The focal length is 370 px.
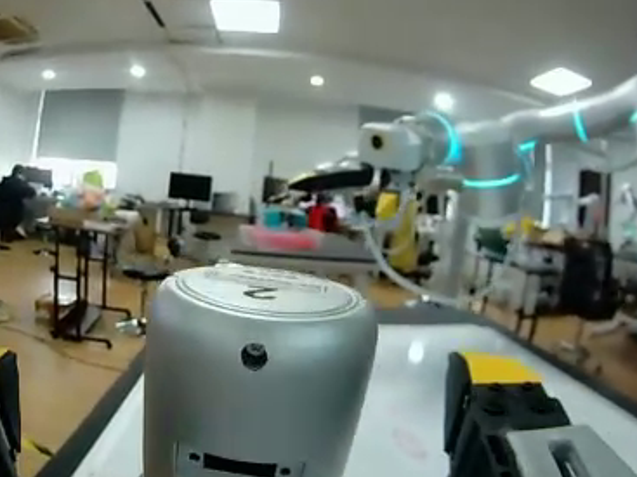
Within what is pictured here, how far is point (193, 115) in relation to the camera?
454.1 cm

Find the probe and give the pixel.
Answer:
[256,446]

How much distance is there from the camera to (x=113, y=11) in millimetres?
2524

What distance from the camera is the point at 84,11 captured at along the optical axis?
7.891 feet

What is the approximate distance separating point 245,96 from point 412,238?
9.475ft

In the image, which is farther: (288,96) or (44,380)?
(288,96)

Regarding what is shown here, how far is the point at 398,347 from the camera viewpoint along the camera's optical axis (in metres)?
0.575

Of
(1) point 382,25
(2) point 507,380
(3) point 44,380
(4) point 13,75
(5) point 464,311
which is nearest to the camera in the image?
(2) point 507,380

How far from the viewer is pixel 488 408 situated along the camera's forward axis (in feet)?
0.234

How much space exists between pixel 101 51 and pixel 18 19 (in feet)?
3.606

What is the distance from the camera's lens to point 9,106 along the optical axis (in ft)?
11.868

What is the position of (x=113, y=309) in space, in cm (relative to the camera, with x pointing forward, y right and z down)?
(246.1, -152.5, 58.5)

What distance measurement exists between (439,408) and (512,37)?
3.615m

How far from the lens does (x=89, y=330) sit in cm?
203.0

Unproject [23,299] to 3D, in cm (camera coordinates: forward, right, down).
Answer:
(216.3, -223.8, 55.6)

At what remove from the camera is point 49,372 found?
4.679 ft

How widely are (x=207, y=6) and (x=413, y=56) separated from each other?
223.4cm

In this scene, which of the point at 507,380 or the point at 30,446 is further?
the point at 30,446
